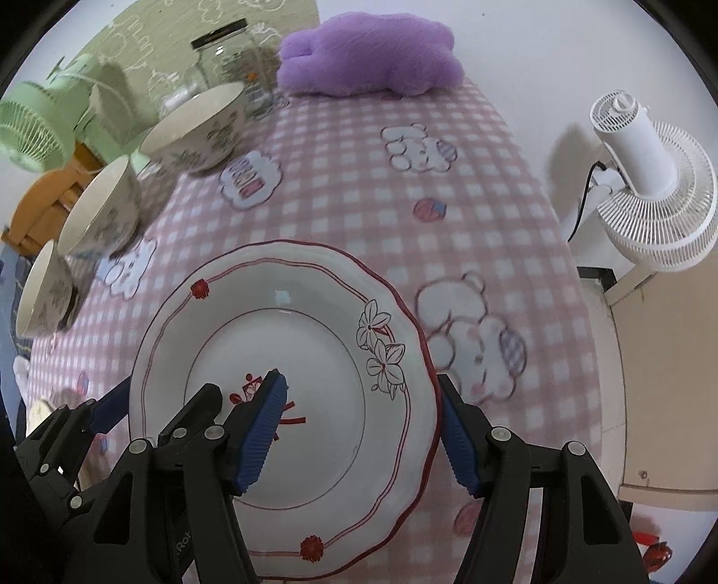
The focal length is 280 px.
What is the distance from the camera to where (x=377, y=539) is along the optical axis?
82 millimetres

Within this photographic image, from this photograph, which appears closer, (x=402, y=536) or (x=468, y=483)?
(x=468, y=483)

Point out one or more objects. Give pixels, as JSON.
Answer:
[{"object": "white fan", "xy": [646, 179]}]

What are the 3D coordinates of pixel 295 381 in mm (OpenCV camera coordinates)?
(-32, 39, 141)

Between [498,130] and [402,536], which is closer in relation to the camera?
[402,536]

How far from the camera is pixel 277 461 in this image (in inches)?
4.99

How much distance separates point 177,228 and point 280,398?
20.5 centimetres

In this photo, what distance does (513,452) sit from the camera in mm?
64

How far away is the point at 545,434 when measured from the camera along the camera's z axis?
120 millimetres

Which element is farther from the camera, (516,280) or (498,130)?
(498,130)

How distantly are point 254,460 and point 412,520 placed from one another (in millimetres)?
99

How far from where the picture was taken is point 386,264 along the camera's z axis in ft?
0.564

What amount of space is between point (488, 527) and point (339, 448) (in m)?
0.092

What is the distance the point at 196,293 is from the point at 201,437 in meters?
0.103

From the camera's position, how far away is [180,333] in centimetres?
14.4

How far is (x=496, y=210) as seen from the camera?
0.179 metres

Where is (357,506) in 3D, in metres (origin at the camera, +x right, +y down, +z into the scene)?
(0.001, 0.085, 0.097)

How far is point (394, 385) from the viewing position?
111 mm
